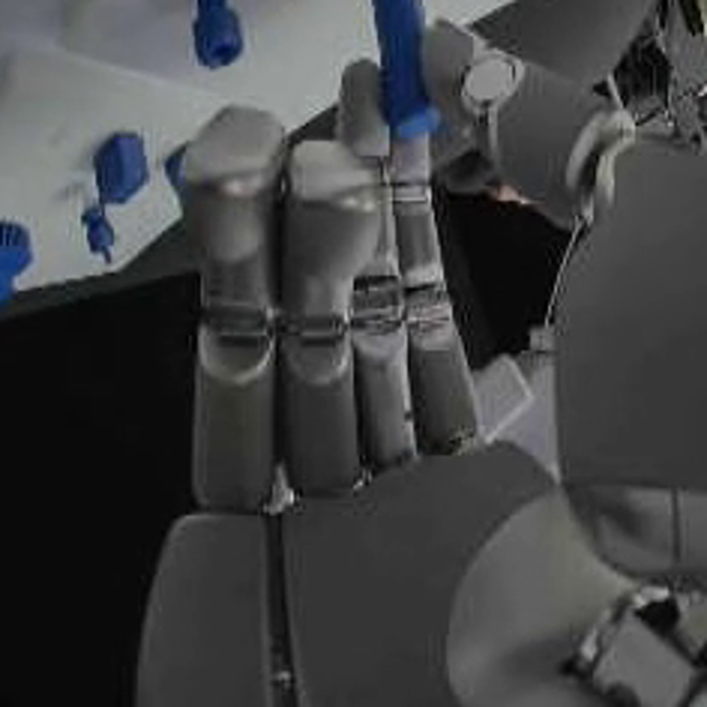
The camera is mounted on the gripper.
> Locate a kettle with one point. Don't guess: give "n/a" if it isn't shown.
n/a
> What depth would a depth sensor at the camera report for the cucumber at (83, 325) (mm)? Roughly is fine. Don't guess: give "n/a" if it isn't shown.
n/a
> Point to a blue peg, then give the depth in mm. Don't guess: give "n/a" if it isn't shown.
(402, 37), 102mm
